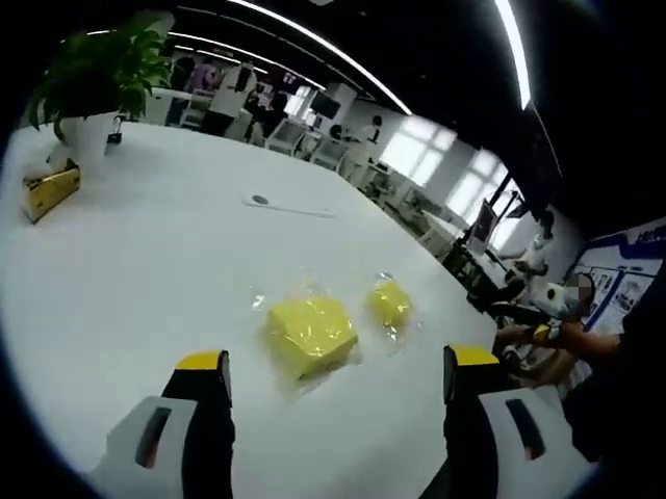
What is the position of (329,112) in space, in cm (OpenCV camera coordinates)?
(-13.4, -239.1, 331.0)

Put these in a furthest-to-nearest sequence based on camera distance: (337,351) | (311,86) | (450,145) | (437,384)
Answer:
1. (311,86)
2. (450,145)
3. (437,384)
4. (337,351)

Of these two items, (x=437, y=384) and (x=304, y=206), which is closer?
(x=437, y=384)

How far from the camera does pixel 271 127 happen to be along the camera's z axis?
2.324 metres

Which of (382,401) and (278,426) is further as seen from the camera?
(382,401)

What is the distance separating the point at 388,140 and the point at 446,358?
20.219 feet

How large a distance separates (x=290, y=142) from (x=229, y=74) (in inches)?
48.58

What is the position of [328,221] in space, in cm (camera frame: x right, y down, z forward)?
(-2.3, -7.5, 58.7)

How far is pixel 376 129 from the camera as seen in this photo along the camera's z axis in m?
3.315

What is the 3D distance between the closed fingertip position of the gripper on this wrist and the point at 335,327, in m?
0.115

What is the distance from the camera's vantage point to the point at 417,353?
0.326 m

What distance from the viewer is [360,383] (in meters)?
0.232

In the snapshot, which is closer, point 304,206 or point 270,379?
point 270,379

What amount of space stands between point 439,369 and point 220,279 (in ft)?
1.231

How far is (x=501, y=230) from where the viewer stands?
11.583 feet

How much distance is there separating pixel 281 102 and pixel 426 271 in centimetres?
271.0

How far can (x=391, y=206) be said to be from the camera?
5.257m

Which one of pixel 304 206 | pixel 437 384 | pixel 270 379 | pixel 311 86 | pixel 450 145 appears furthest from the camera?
pixel 311 86

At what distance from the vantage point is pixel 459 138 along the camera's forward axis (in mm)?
4183

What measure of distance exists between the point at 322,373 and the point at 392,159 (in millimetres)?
5801

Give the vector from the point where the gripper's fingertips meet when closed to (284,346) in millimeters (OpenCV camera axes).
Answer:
(-51, 49, 84)

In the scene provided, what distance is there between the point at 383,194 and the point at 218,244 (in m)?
4.836

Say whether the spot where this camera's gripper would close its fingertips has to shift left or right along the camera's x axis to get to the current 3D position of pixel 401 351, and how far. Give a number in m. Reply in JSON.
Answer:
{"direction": "right", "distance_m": 0.104}

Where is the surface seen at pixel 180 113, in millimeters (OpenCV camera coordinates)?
(-2023, -1763, 1894)

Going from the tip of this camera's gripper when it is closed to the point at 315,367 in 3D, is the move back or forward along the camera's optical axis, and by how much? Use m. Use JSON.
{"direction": "forward", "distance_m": 0.081}

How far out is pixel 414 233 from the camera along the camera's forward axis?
455.6 centimetres

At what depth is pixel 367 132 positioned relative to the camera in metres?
3.356
